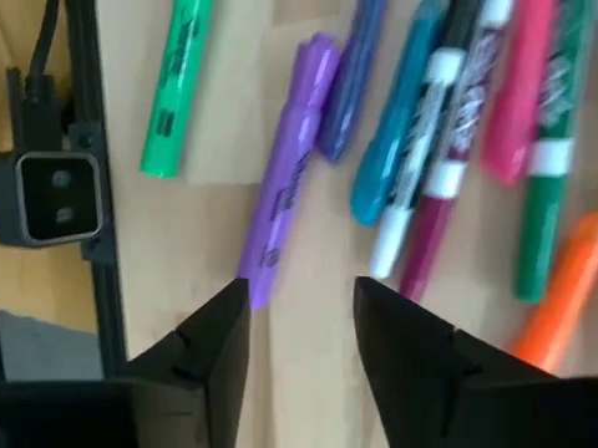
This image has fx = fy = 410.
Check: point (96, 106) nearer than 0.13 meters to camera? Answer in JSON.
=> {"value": false}
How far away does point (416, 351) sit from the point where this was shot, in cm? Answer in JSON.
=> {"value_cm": 7.2}
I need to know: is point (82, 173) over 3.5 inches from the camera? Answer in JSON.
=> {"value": true}
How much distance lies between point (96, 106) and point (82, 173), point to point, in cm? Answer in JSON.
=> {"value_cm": 4.0}
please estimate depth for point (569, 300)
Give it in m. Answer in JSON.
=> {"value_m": 0.150}
